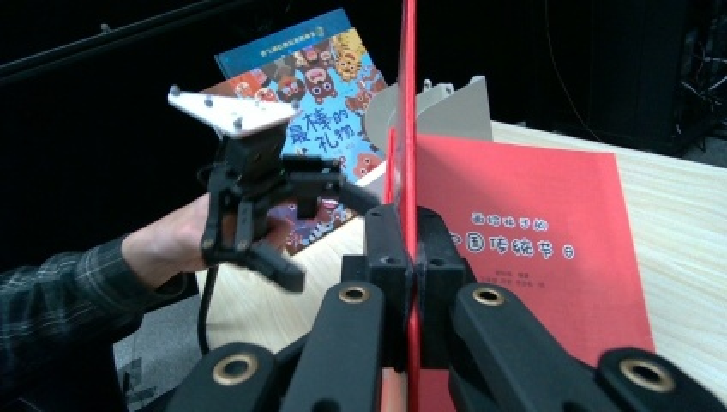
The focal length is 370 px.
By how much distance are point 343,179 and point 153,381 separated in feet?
4.518

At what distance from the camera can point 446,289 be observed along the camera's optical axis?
0.075 meters

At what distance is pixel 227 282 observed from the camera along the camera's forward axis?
1.730ft

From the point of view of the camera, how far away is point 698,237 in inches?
14.09

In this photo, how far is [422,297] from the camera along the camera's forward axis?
3.03 inches

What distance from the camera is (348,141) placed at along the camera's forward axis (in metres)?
0.576

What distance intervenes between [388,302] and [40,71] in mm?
1169

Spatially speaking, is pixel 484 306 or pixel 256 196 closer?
pixel 484 306

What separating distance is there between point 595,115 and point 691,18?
45.5 cm

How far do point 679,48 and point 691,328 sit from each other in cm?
144.4

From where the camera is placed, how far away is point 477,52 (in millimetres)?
1511

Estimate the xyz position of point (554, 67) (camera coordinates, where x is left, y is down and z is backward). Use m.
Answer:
(-0.830, -0.597, -1.605)

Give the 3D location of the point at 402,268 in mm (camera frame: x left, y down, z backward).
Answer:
(-8, 13, -77)

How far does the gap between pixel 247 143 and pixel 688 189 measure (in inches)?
18.63

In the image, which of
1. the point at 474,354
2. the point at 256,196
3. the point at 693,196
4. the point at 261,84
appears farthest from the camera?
the point at 261,84

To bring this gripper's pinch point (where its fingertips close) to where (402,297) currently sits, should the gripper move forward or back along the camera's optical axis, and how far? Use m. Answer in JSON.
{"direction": "back", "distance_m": 0.034}

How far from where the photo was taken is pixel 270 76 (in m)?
0.542

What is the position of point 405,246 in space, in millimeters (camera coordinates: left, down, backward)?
(-10, 10, -88)

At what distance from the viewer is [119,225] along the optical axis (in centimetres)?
115.2

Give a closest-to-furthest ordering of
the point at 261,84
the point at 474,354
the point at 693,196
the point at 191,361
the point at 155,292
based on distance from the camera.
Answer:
the point at 474,354 < the point at 155,292 < the point at 693,196 < the point at 261,84 < the point at 191,361

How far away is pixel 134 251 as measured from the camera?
334mm

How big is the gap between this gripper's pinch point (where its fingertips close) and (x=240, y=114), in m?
0.191

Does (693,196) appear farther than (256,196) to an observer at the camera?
Yes

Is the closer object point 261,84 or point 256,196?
point 256,196

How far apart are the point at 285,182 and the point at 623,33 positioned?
5.317 ft

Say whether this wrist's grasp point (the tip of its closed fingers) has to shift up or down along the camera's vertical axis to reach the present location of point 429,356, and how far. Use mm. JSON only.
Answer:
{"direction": "down", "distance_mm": 25}

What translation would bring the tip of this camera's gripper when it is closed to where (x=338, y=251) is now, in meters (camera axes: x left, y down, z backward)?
(0.042, 0.056, -0.397)
